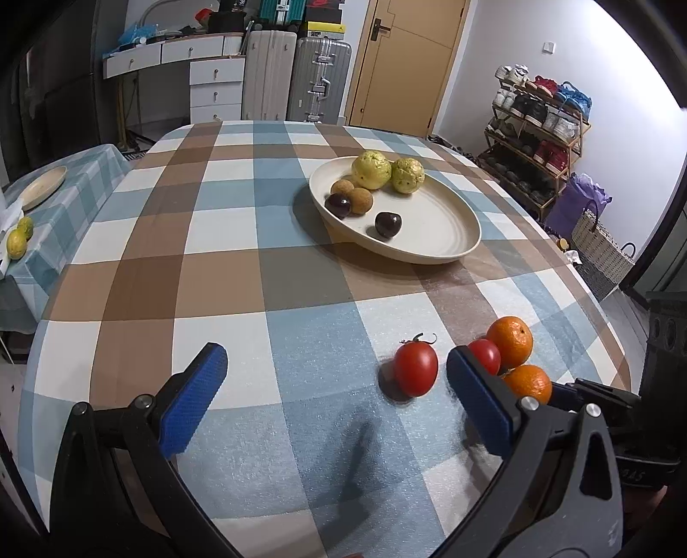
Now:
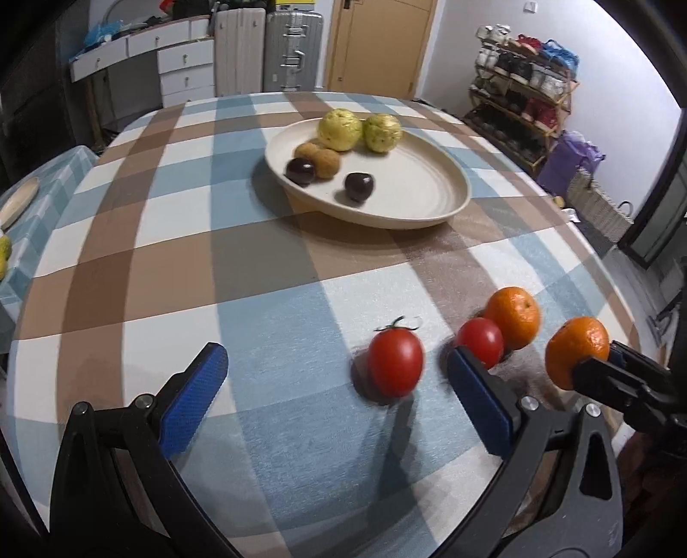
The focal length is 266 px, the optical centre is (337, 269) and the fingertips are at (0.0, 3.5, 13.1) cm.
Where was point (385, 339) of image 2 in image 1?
[409, 349]
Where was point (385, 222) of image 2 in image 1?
[408, 256]
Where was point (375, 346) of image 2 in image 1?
[400, 354]
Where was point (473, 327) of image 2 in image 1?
[477, 346]
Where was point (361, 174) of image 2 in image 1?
[391, 214]
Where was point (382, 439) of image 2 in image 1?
[400, 431]
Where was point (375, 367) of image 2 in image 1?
[400, 372]
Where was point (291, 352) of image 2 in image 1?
[329, 357]
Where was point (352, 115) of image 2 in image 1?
[383, 158]
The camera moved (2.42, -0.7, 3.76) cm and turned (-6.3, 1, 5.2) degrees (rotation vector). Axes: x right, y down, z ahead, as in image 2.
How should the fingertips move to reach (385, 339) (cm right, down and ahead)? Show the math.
In image 1: (409, 349)
Lens distortion: too large to triangulate
Depth ≈ 13.8 cm
Right of the camera ≈ 2.6 cm
Down from the camera ≈ 3.8 cm
From the fingertips = (right, down, depth) − fingertips = (2.6, 3.8, 13.8) − (0.0, 3.5, 13.1) = (2.6, 0.3, 0.7) cm
Is that point where the fingertips would close? maybe
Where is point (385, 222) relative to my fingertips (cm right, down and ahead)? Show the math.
In image 1: (408, 256)
Lens distortion: too large to triangulate
Depth ≈ 20.3 cm
Right of the camera ≈ 3.8 cm
Down from the camera ≈ -3.7 cm
From the fingertips = (right, down, depth) − fingertips = (3.8, -3.7, 20.3) − (0.0, 3.5, 13.1) = (3.8, -7.2, 7.2) cm
Is that point where the fingertips would close? no
